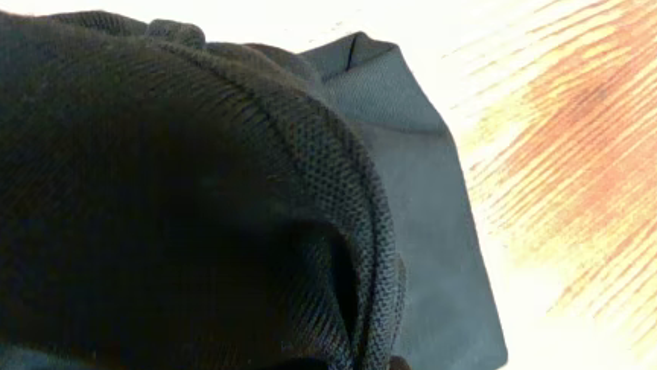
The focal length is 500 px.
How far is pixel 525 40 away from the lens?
240mm

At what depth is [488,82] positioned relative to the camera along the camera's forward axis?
237 millimetres

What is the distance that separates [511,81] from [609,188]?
0.293 ft

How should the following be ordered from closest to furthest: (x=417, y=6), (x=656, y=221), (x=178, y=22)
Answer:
(x=178, y=22)
(x=417, y=6)
(x=656, y=221)

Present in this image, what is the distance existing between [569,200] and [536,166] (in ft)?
0.101

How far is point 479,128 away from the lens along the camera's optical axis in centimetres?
23.8

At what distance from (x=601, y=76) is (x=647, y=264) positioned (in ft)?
0.389

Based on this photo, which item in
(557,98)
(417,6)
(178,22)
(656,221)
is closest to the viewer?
(178,22)

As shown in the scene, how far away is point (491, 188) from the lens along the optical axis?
0.244m

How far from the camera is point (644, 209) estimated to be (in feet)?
0.906

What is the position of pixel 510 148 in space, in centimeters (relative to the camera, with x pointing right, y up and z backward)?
(9.2, 1.8, -24.5)

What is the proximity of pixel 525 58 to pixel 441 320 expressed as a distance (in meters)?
0.136

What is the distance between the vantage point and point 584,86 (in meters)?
0.253

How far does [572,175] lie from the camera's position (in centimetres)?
25.8

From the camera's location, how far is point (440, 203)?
231 millimetres

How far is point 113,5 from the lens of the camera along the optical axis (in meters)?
0.189

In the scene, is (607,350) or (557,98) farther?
(607,350)

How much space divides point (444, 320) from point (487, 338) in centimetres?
3.2

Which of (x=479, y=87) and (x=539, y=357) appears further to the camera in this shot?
(x=539, y=357)

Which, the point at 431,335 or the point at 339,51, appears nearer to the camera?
the point at 339,51

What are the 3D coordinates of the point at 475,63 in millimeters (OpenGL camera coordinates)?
(71, 58, -233)

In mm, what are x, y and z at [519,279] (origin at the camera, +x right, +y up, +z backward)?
(103, -51, -256)

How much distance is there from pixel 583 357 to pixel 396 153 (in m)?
0.176
